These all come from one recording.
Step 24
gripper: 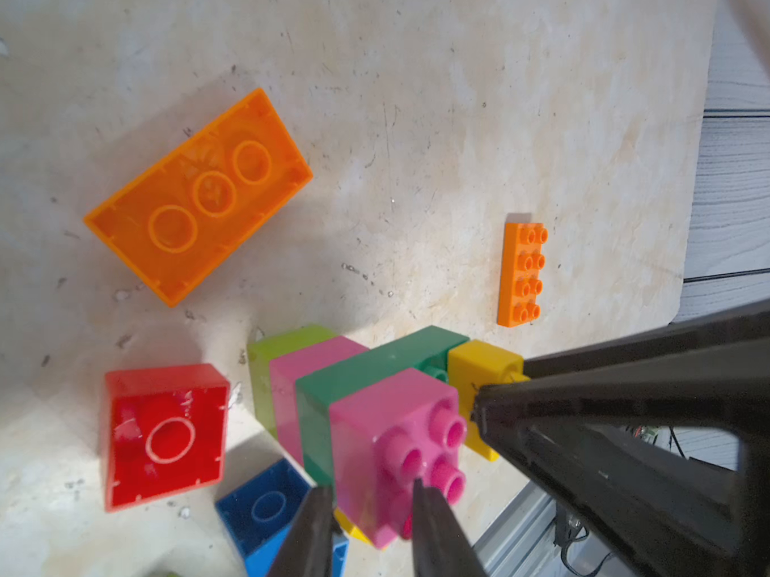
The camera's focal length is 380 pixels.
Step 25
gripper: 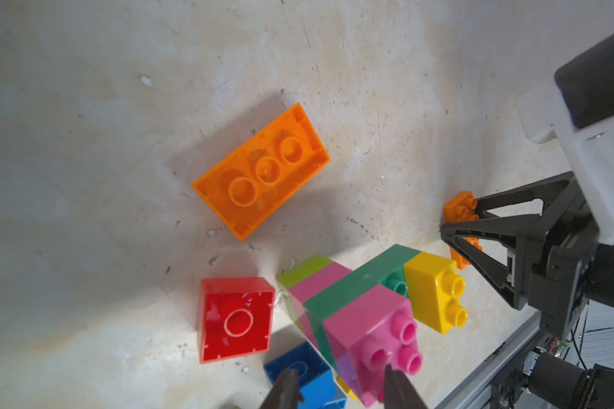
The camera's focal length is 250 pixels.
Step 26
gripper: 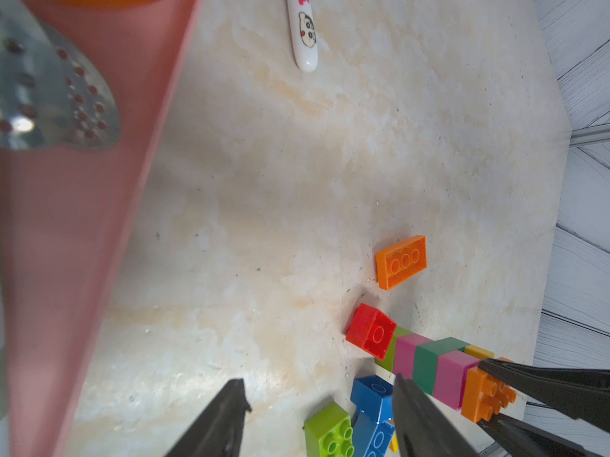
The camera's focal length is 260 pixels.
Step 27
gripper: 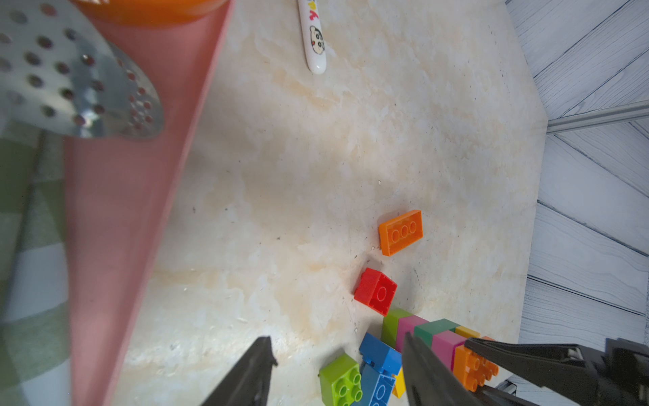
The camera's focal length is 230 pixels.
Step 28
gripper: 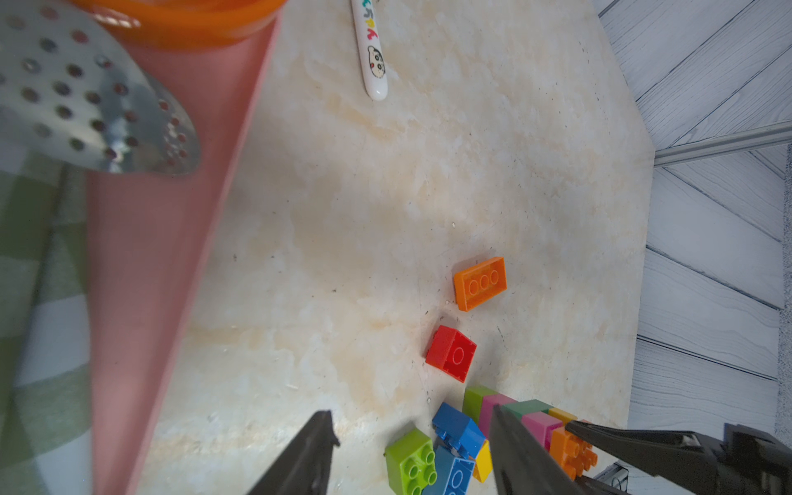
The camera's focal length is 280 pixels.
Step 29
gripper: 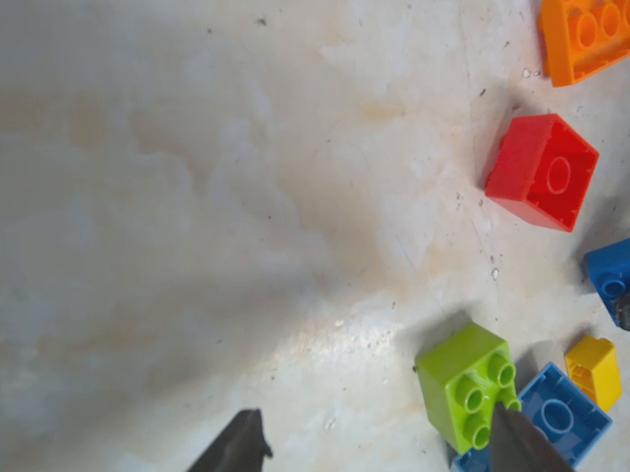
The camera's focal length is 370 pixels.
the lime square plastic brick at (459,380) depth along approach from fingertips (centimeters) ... 3.0
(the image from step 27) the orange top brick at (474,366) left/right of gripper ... right
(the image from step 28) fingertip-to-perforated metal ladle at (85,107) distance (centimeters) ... 12.3
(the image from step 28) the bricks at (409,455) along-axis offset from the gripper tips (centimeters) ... 5.6
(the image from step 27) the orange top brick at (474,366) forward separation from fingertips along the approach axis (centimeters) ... 5.3
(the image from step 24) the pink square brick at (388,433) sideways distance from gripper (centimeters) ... right by 0.6
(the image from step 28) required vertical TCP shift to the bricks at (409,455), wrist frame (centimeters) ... down by 11.7
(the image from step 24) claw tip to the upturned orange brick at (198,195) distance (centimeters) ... 9.1
